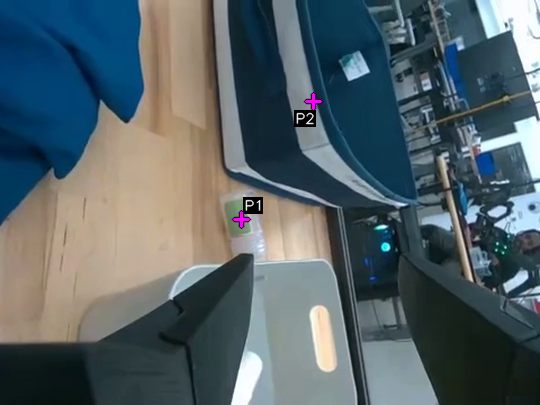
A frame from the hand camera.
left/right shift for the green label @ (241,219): 0.062 m to the left
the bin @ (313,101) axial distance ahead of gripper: 0.201 m
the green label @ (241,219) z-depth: 0.327 m
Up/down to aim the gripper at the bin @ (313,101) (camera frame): Up
